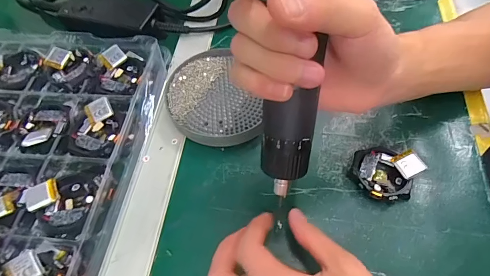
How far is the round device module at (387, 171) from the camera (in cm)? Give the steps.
Endpoints: (349, 170), (425, 170)
Actual size ≈ 6.8 cm
Size in the image = 425 − 349 = 76 px
Focal length ≈ 330 px
Distance from the camera = focal length × actual size ÷ size in the image = 330 × 6.8 ÷ 76 = 29.5 cm
